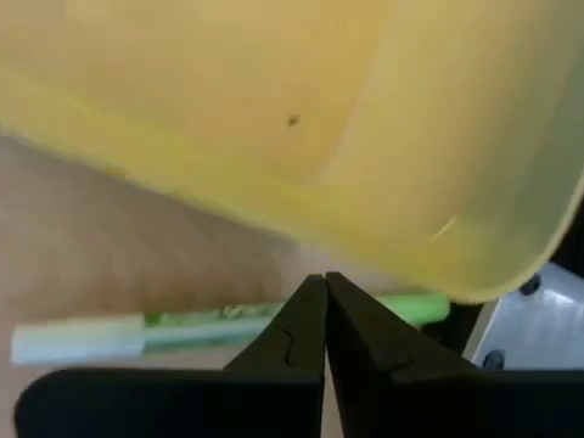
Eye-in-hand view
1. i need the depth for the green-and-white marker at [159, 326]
About 0.105 m
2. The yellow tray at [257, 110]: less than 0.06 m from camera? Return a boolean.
False
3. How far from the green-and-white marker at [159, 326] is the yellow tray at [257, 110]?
About 0.066 m
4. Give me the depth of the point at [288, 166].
About 0.119 m
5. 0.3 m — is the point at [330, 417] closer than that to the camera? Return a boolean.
True
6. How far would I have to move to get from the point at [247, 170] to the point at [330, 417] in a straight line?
About 0.100 m
